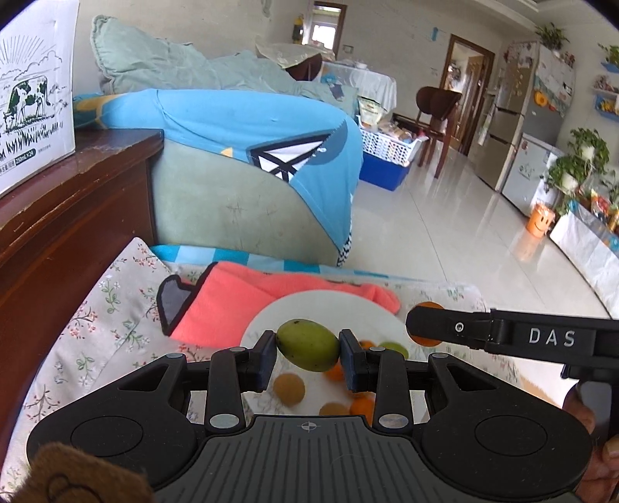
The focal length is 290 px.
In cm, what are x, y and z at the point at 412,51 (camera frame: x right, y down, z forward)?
(159.5, -337.2, 335.7)

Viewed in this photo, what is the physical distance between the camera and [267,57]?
1.48 m

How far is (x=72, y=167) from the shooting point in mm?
215

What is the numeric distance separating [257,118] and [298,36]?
286.6 cm

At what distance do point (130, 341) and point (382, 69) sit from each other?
4761mm

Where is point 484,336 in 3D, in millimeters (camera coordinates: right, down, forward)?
(83, 33, 117)

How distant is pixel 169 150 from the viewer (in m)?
0.37

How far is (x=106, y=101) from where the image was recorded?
0.33m

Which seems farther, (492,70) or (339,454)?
(492,70)

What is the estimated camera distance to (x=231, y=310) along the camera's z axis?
1.012ft

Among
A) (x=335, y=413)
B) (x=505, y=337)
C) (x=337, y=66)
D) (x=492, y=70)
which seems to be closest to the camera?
(x=505, y=337)

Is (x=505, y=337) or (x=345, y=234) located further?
(x=345, y=234)

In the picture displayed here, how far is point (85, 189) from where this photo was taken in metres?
0.22

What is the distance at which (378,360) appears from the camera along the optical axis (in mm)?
102

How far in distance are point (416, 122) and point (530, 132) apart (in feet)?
4.18

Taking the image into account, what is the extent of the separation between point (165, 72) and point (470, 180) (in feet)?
9.96

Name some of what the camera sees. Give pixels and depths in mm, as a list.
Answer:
- green fruit [308, 345]: 134 mm

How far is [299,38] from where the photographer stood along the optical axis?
225.3cm
